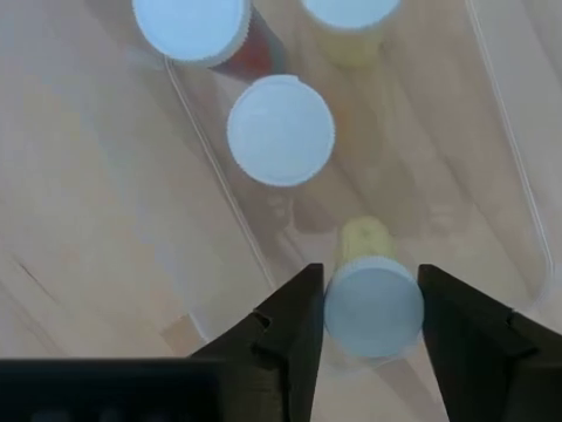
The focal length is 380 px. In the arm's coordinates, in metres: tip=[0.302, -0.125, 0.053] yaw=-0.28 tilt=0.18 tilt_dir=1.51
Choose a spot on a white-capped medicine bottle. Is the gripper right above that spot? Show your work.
White-capped medicine bottle: pixel (370, 307)
Where the gripper would land: (375, 277)
Gap right in the image ≈ -0.002 m
Gap up in the image ≈ -0.004 m
Image right, in the arm's axes = (cos(yaw), sin(yaw)) = (cos(-0.28), sin(-0.28)) = (0.961, -0.276)
Image up, in the arm's axes = (-sin(yaw), cos(yaw)) = (0.276, 0.961)
Move = gap right * image right + gap up * image up = -0.002 * (0.961, -0.276) + (-0.004) * (0.276, 0.961) = (-0.003, -0.003) m
Goal = tip + move = (0.302, -0.125) + (-0.003, -0.003) = (0.299, -0.128) m
Distance to move = sqrt((-0.003)^2 + (-0.003)^2) = 0.004 m
Lined up (within 0.02 m)? 0.004 < 0.02, so yes
